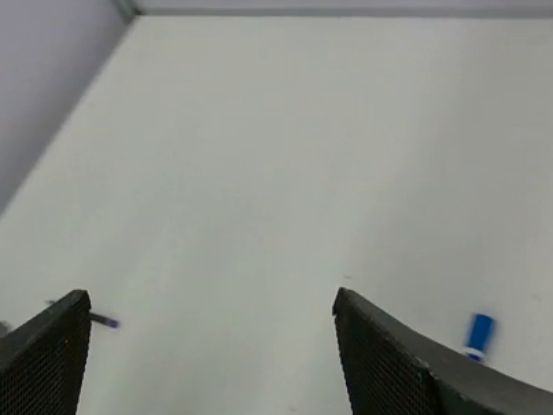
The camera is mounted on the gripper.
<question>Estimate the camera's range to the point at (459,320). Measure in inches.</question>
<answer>18.8 in</answer>
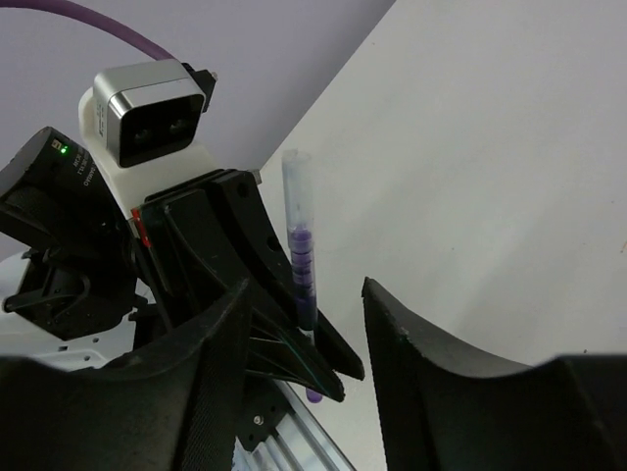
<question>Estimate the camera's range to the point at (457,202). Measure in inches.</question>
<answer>17.0 in</answer>
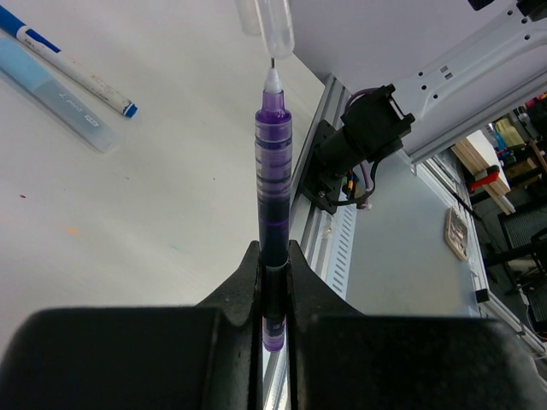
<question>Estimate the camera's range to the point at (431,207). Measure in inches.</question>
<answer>30.5 in</answer>
